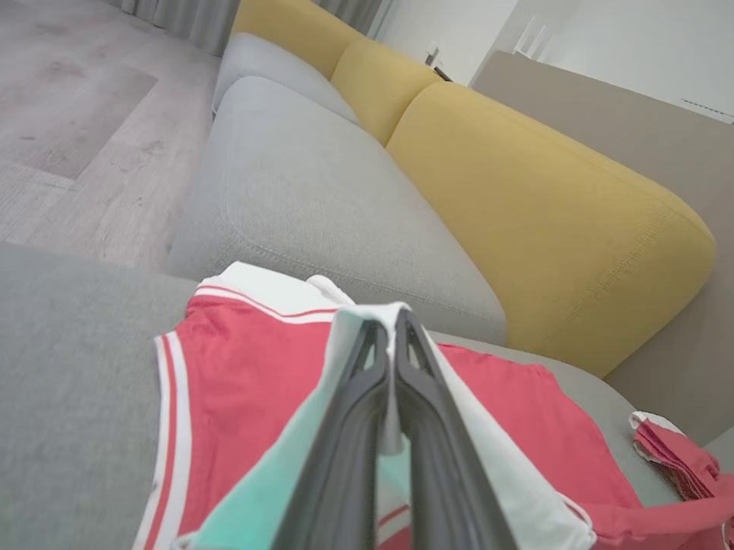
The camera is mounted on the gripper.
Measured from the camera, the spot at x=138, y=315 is 25.2 cm away.
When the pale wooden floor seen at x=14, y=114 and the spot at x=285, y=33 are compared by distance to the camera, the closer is the pale wooden floor seen at x=14, y=114.
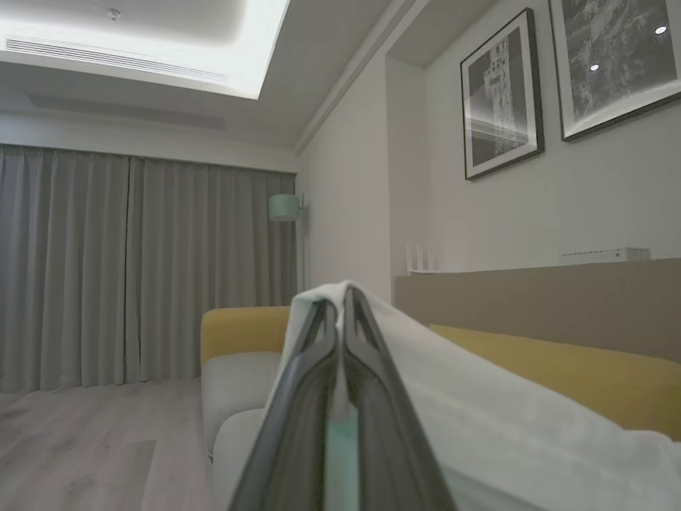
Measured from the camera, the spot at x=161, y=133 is 331.5 cm away.
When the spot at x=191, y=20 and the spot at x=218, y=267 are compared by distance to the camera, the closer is the spot at x=191, y=20.
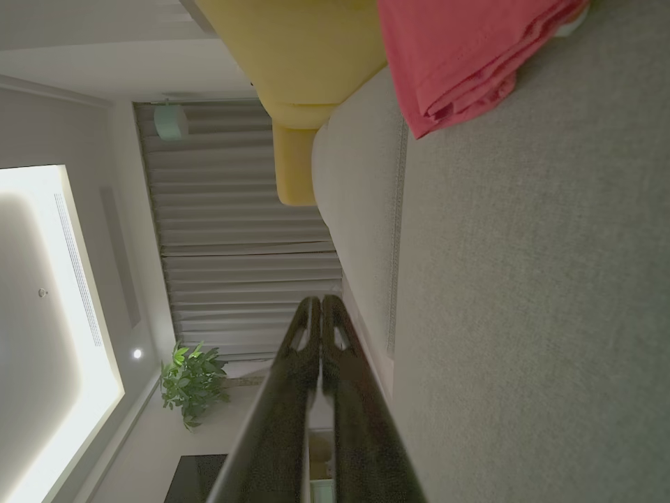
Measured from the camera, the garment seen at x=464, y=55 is 16.4 cm away.
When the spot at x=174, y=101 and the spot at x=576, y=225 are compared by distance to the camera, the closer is the spot at x=576, y=225.
